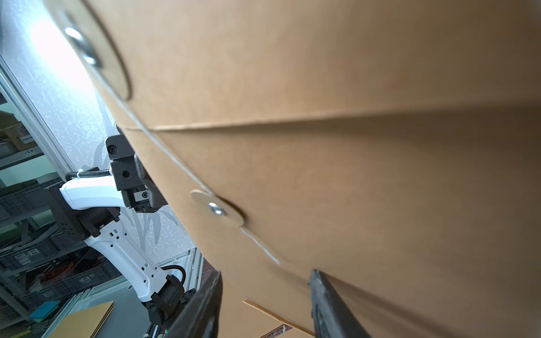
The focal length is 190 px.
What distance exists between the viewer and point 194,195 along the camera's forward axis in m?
0.103

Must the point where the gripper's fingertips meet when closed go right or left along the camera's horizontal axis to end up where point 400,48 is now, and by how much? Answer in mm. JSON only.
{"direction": "right", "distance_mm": 23}

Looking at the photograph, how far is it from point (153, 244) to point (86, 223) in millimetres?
474

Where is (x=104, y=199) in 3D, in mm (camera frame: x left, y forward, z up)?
(276, 328, -47)

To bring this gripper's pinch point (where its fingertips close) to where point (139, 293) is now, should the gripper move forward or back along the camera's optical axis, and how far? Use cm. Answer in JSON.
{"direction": "forward", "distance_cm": 35.0}

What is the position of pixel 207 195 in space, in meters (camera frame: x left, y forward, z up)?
(0.029, 0.097, -0.012)

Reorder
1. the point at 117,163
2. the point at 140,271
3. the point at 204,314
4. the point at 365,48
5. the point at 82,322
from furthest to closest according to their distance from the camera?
the point at 82,322 → the point at 140,271 → the point at 117,163 → the point at 204,314 → the point at 365,48

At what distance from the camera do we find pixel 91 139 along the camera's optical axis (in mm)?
652

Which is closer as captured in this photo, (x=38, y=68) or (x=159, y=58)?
(x=159, y=58)

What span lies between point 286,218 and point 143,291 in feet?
1.730

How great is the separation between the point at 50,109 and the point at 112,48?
859mm

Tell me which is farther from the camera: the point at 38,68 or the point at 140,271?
the point at 38,68

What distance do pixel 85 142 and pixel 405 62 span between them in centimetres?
89.1

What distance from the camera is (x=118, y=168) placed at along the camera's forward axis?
17.8 centimetres

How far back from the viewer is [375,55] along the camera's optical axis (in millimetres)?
35

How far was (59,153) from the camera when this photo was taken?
63.4 centimetres

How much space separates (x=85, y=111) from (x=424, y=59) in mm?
871

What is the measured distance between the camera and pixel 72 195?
1.128 feet

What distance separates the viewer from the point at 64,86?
59.7 centimetres

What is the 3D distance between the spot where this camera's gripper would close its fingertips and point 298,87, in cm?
8.7

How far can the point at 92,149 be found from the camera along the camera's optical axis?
2.171 feet

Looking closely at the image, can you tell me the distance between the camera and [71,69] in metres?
0.587

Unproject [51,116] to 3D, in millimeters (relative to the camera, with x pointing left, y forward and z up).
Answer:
(687, 612, 162)

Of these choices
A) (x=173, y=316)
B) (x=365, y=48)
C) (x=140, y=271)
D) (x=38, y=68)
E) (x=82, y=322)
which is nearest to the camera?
(x=365, y=48)

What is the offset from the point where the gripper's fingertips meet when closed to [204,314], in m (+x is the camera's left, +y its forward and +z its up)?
(0.022, -0.026, 0.001)

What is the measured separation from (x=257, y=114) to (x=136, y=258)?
0.539m

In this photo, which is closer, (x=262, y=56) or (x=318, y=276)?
(x=262, y=56)
